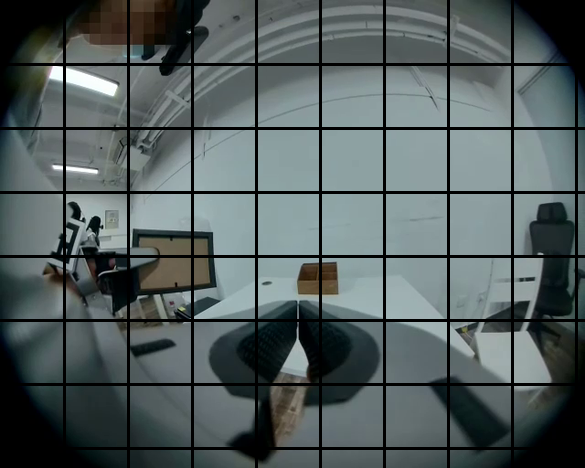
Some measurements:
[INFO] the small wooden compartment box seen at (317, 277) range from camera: 0.643 m
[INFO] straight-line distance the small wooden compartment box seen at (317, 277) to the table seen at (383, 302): 0.309 m
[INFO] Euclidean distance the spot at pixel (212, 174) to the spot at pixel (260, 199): 0.757 m
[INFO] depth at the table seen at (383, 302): 0.463 m
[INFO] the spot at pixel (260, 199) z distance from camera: 1.146 m
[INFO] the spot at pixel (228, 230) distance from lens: 1.284 m
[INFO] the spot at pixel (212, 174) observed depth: 1.342 m
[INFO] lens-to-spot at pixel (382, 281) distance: 0.653 m
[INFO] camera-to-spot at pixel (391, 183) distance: 0.819 m
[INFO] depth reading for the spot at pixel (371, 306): 0.459 m
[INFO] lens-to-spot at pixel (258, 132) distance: 1.132 m
